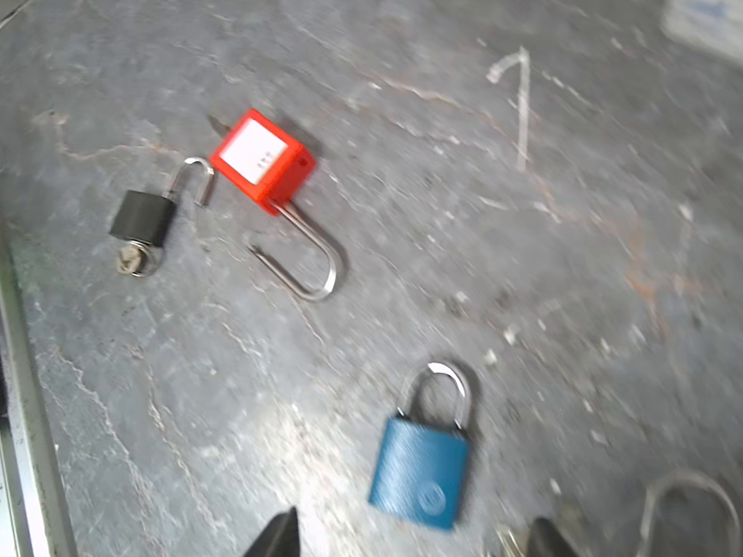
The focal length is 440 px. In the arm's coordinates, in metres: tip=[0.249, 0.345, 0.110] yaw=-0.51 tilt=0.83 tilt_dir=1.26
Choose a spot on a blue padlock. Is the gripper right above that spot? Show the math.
Blue padlock: at (420, 473)
Going straight down, the gripper lands at: (453, 496)
Offset right in the image ≈ -0.013 m
Offset up in the image ≈ 0.009 m
Image right, in the arm's axes = (cos(yaw), sin(yaw)) = (cos(-0.51), sin(-0.51)) = (0.873, -0.488)
Image up, in the arm's axes = (-sin(yaw), cos(yaw)) = (0.488, 0.873)
Move = offset right × image right + offset up × image up = -0.013 × (0.873, -0.488) + 0.009 × (0.488, 0.873) = (-0.007, 0.014) m
Target = tip + move = (0.249, 0.345) + (-0.007, 0.014) = (0.242, 0.359) m
Length of the move = √((-0.007)² + 0.014²) = 0.016 m
Lined up (within 0.02 m)? 0.016 < 0.02, so yes
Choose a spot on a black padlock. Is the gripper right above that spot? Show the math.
Black padlock: at (144, 216)
Going straight down, the gripper lands at: (453, 496)
Offset right in the image ≈ -0.180 m
Offset up in the image ≈ 0.142 m
Image right, in the arm's axes = (cos(yaw), sin(yaw)) = (cos(-0.51), sin(-0.51)) = (0.873, -0.488)
Image up, in the arm's axes = (-sin(yaw), cos(yaw)) = (0.488, 0.873)
Move = offset right × image right + offset up × image up = -0.180 × (0.873, -0.488) + 0.142 × (0.488, 0.873) = (-0.088, 0.212) m
Target = tip + move = (0.249, 0.345) + (-0.088, 0.212) = (0.161, 0.557) m
Length of the move = √((-0.088)² + 0.212²) = 0.230 m
Lined up (within 0.02 m)? 0.230 ≥ 0.02, so no
